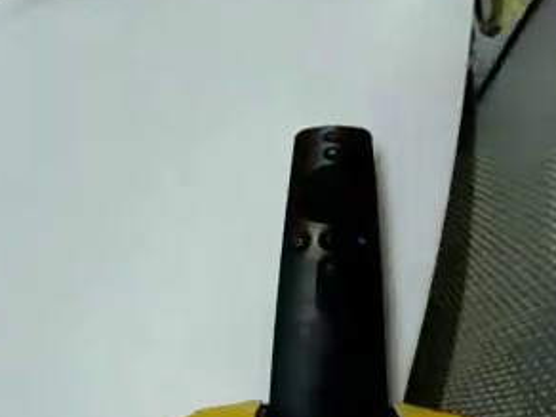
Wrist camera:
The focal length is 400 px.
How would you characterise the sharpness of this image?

Soft and somewhat blurry.

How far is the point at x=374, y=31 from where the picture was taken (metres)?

about 0.276 m

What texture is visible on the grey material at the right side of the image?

The grey material has a fine, mesh-like texture of small repeating dots.

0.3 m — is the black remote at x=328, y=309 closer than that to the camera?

yes

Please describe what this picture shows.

The picture shows a black, remote-like device with several buttons over a plain white surface, with grey mesh-like material on the right and yellow gripper parts at the bottom edge.

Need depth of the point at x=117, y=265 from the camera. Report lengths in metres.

about 0.173 m

